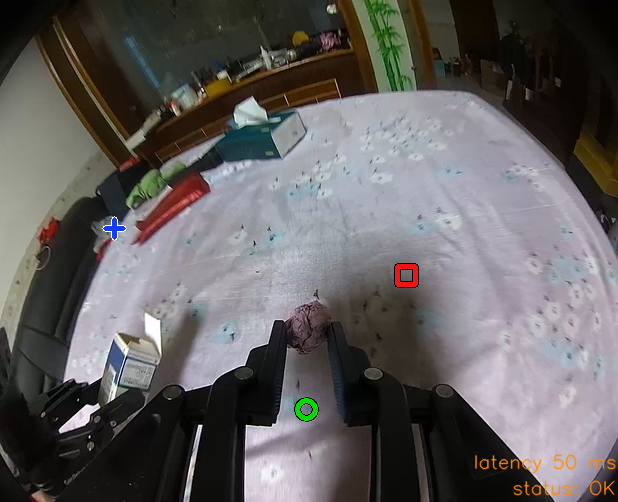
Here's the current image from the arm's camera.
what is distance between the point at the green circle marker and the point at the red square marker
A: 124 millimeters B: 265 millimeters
A
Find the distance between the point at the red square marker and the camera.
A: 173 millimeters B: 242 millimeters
A
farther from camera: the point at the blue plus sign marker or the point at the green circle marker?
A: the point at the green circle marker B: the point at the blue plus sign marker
B
